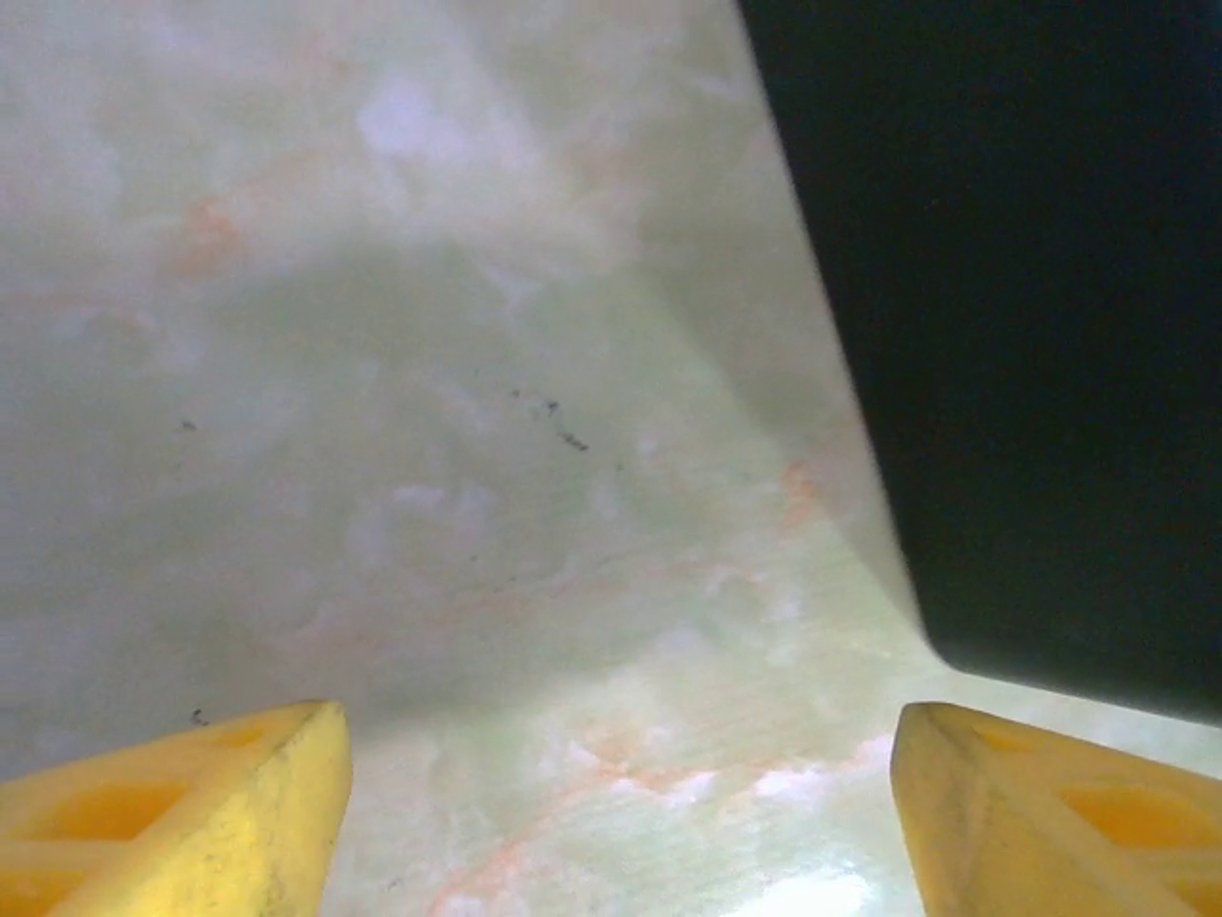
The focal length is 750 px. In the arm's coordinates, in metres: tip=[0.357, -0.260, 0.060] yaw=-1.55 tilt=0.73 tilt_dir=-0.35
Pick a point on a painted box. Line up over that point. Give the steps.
Painted box: pixel (1033, 289)
Spot straight below the gripper: (544, 655)
Gap right in the picture ≈ 0.065 m
Gap up in the picture ≈ 0.060 m
Picture right, in the arm's axes = (cos(yaw), sin(yaw)) = (cos(-1.55), sin(-1.55)) = (0.021, -1.000)
Picture up, in the arm's axes = (-sin(yaw), cos(yaw)) = (1.000, 0.021)
Move = gap right · picture right + gap up · picture up = 0.065 · (0.021, -1.000) + 0.060 · (1.000, 0.021) = (0.061, -0.064) m
Goal = tip + move = (0.357, -0.260) + (0.061, -0.064) = (0.418, -0.324) m
Length of the move = √(0.061² + (-0.064)²) = 0.088 m
Lined up before moving (within 0.02 m)? 0.088 ≥ 0.02, so no
